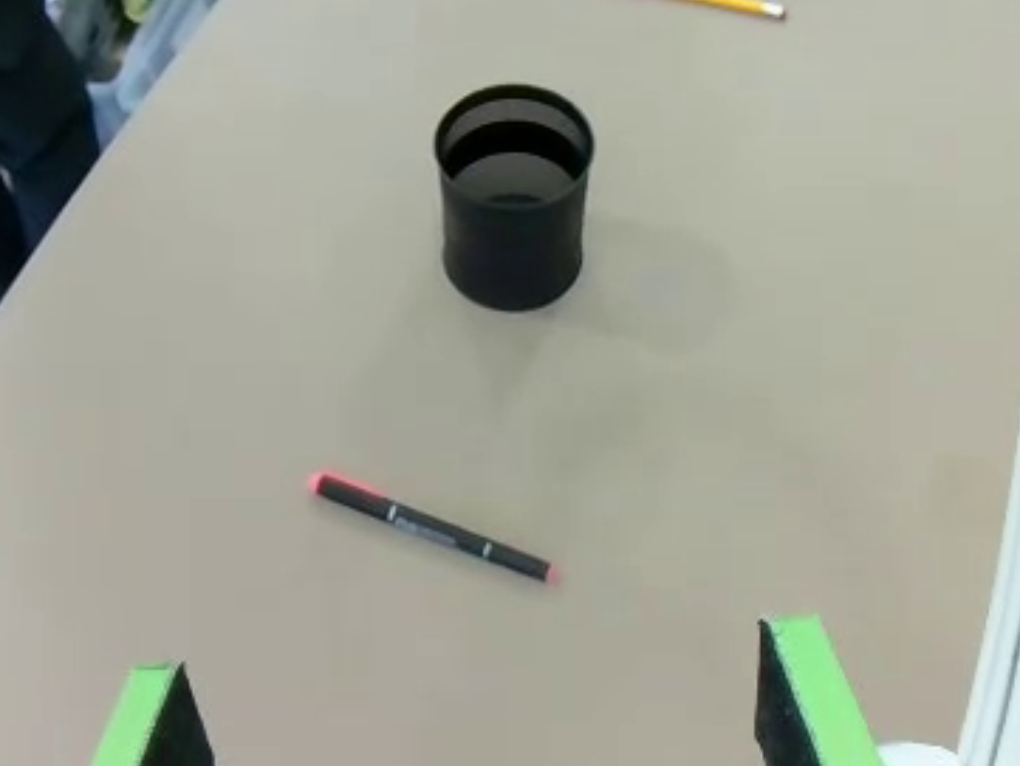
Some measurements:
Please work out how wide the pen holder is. Roughly 7 centimetres.
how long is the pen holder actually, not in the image I make the pen holder about 12 centimetres.
